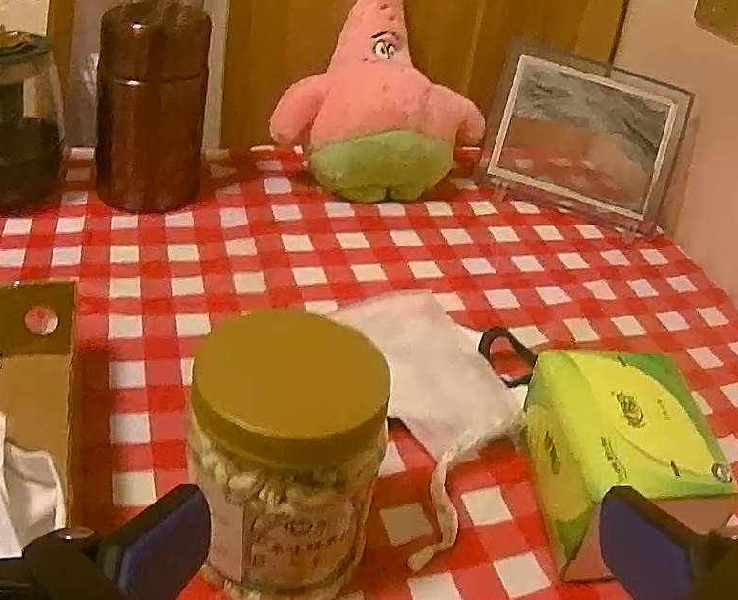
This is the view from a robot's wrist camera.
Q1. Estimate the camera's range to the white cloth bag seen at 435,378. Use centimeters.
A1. 46.9 cm

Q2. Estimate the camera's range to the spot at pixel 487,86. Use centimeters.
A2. 85.8 cm

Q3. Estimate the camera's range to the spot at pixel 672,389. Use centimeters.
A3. 41.5 cm

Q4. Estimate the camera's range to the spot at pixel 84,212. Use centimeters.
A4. 66.2 cm

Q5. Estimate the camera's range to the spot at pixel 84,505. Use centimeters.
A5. 38.9 cm

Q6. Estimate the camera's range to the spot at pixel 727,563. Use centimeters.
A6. 8.0 cm

